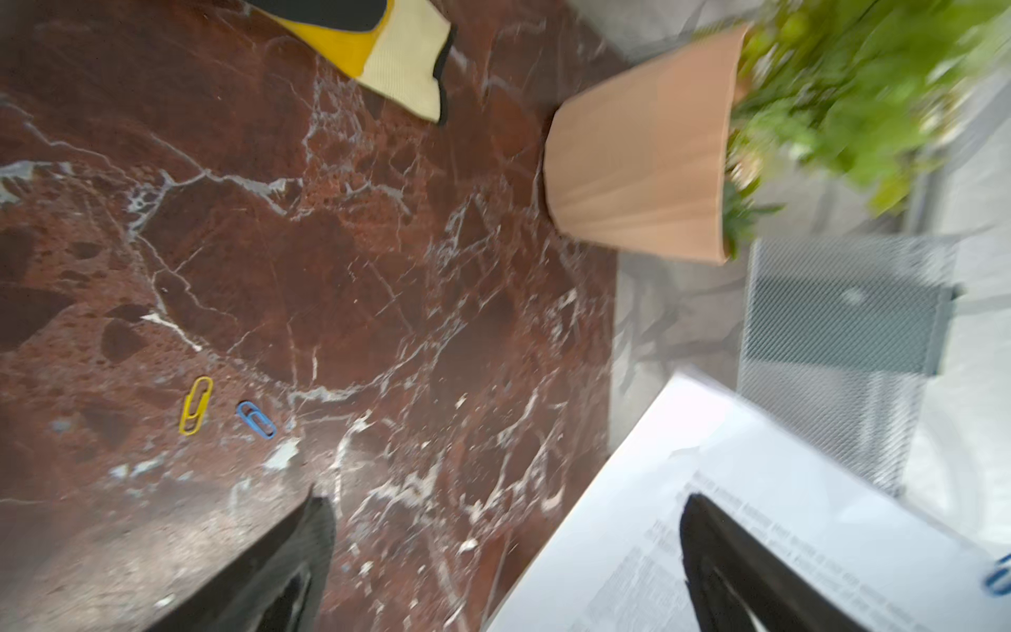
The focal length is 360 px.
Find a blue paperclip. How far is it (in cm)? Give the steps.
Pixel: (247, 411)
Opposite edges: (239, 403), (273, 436)
Span in the image = sqrt((273 - 239)**2 + (436 - 403)**2) = 47 px
Real span ~ 2.7 cm
Distance from the camera = focal length * real span / span in the image = 360 * 2.7 / 47 = 20.7 cm
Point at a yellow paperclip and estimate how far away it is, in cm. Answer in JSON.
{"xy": [187, 415], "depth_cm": 18.2}
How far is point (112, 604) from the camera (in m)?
0.17
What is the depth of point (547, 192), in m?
0.41
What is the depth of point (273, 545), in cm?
7.6
